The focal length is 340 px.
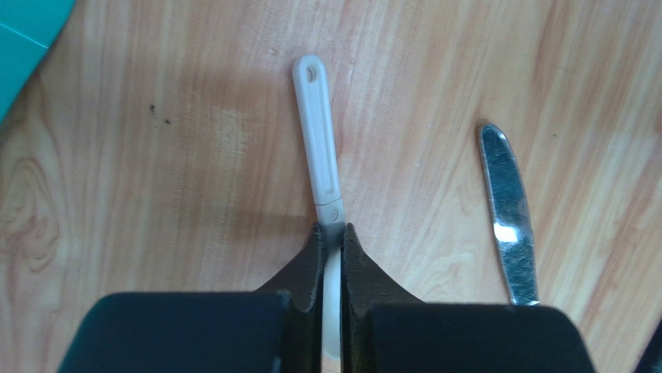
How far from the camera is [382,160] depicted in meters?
0.153

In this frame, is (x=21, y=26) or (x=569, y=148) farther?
(x=569, y=148)

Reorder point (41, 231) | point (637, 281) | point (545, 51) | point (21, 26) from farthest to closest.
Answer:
point (637, 281)
point (545, 51)
point (41, 231)
point (21, 26)

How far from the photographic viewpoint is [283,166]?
0.471 ft

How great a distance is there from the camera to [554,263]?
0.193 meters

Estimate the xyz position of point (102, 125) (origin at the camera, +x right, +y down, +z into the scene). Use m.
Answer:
(-0.087, -0.024, 0.125)

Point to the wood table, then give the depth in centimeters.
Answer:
(140, 194), 13.4 centimeters

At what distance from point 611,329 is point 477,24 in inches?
8.55

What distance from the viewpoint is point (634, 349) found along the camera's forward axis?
23.1 centimetres

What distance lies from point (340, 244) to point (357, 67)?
7.3 centimetres

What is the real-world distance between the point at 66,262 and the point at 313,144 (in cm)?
11.1

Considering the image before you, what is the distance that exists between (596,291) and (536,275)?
5.1 centimetres

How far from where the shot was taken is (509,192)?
0.168m

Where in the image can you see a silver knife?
(509, 218)

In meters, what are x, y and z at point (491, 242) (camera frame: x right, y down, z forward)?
(0.083, 0.028, 0.179)

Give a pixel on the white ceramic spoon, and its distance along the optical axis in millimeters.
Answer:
[322,159], 140 millimeters

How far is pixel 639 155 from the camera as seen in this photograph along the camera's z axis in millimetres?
185

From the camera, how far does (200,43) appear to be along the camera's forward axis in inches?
4.90

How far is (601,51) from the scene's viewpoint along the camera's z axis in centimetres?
16.2

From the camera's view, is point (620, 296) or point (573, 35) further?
point (620, 296)
